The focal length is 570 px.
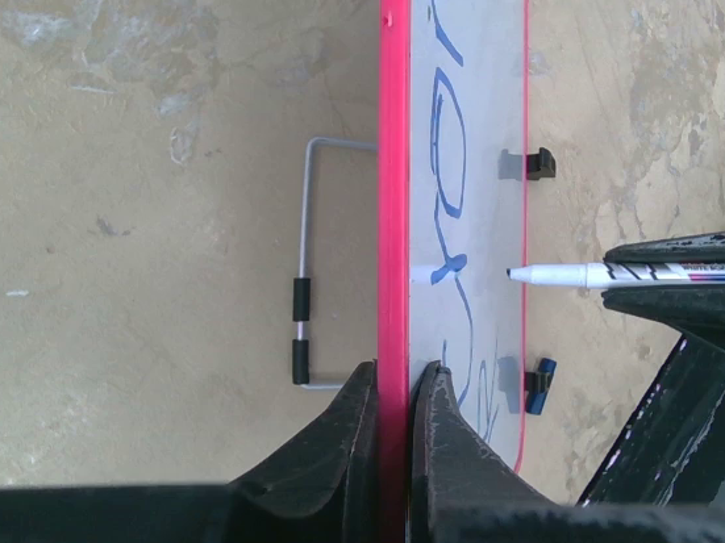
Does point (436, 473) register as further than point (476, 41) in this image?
No

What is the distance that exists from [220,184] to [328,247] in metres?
0.07

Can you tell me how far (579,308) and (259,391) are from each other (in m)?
0.24

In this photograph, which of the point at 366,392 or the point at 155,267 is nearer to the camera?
the point at 366,392

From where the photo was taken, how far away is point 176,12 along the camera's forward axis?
33.5 centimetres

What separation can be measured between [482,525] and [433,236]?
11.3 cm

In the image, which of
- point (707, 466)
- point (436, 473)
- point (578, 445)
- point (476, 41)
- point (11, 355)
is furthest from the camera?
point (707, 466)

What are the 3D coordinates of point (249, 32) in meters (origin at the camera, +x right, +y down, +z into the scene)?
(-0.065, -0.141, 0.346)

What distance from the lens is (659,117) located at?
437 millimetres

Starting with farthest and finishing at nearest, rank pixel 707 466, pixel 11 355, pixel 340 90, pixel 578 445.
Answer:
pixel 707 466 → pixel 578 445 → pixel 340 90 → pixel 11 355

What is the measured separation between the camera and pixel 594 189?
418 millimetres

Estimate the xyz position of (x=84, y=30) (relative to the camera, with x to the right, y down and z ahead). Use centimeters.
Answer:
(-14.6, -12.8, 32.3)

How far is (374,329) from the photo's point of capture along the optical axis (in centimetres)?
36.5

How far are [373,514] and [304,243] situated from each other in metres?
0.27

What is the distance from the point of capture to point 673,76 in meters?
0.44

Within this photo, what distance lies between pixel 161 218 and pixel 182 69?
0.282 ft

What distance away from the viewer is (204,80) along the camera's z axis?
13.34 inches

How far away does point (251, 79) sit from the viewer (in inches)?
13.64

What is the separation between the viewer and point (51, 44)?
1.045 ft

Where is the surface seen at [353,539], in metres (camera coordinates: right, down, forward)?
(-0.001, 0.034, 0.071)

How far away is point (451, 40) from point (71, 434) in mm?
283

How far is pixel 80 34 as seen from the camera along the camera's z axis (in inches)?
12.68

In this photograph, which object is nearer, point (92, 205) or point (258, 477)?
point (258, 477)
